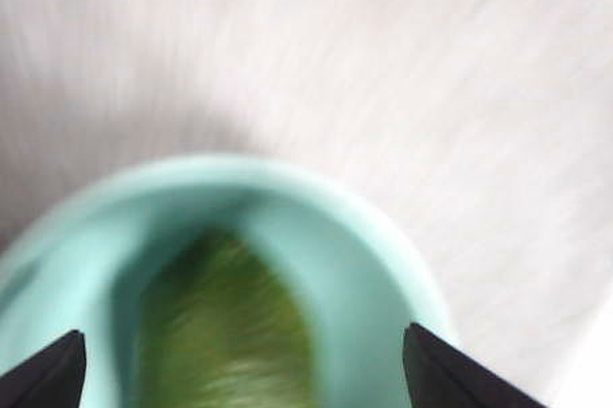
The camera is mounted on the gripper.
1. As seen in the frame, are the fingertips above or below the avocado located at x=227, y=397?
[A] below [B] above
B
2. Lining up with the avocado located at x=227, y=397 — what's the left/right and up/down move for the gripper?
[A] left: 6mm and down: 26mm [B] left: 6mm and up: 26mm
A
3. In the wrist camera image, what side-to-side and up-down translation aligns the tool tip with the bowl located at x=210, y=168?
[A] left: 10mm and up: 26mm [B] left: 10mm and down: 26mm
A
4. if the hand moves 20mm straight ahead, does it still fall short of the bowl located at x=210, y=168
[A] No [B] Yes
B
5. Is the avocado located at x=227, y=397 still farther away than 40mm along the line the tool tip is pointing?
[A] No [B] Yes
A
